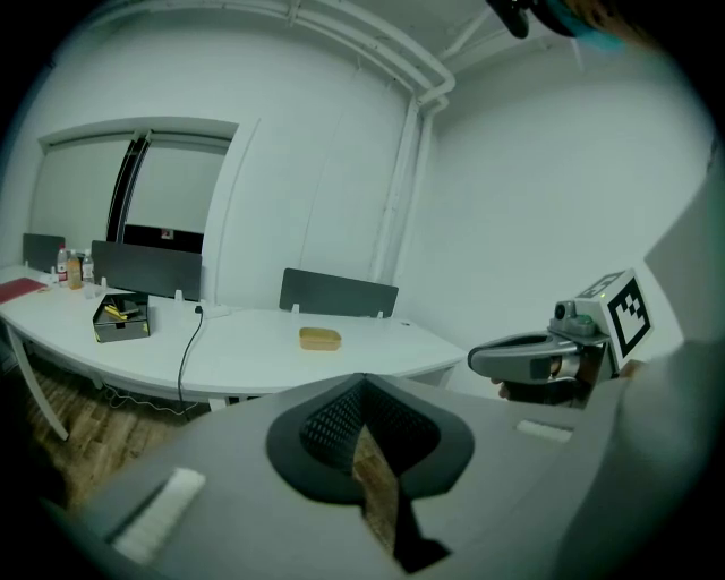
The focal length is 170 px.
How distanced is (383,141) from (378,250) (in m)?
0.895

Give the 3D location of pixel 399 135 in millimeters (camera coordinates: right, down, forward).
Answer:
(305, -1298, 1128)

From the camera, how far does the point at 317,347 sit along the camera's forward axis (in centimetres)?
63.6

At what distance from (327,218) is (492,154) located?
133.6 centimetres

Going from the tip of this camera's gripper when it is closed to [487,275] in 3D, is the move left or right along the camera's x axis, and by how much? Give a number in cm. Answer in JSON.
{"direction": "right", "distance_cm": 78.8}

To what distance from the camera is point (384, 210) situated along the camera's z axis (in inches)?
47.87

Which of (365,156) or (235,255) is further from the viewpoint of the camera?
(365,156)

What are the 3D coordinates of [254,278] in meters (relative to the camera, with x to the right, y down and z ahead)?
(-0.627, -0.068, 0.891)

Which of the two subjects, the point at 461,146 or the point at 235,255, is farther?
the point at 461,146

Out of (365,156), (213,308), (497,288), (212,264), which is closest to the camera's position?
(213,308)

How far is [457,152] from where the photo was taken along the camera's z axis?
3.739 ft

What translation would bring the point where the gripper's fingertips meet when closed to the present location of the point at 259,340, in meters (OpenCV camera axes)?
(-0.404, 0.141, 0.477)

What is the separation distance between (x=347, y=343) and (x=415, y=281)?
861 millimetres

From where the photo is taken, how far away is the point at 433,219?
128.9 centimetres

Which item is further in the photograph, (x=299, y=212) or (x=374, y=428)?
(x=299, y=212)

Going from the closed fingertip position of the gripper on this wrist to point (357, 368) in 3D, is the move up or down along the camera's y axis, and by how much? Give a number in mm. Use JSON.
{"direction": "down", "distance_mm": 234}

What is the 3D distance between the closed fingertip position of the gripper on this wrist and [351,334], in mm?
773

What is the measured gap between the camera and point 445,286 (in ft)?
3.828

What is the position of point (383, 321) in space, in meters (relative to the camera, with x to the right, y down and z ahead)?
(0.148, 0.226, 1.214)

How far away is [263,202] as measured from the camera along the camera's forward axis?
0.826 meters

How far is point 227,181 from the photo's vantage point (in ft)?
2.238

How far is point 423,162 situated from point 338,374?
5.419 ft

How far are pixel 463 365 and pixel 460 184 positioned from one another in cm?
132.5

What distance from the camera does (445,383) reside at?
36.44 inches

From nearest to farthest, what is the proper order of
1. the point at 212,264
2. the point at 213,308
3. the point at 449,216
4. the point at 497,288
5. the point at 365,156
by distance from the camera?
the point at 213,308
the point at 212,264
the point at 497,288
the point at 365,156
the point at 449,216

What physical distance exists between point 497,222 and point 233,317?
1.612 meters

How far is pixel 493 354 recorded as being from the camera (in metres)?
0.130
